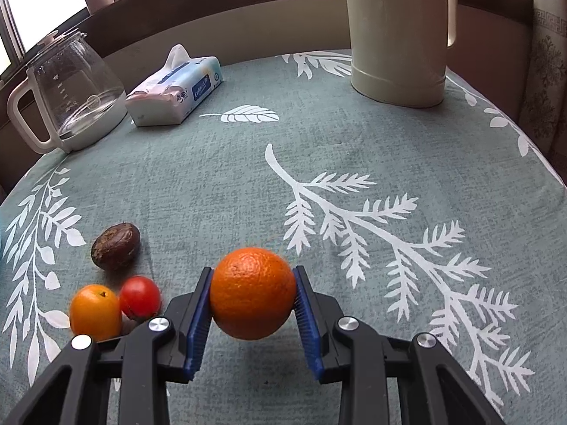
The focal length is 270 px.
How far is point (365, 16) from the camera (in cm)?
20.7
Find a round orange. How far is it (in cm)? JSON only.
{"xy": [252, 284], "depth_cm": 9.3}
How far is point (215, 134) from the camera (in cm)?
26.5
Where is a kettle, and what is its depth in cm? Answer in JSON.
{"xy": [79, 95], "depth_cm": 33.1}
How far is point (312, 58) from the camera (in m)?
0.364
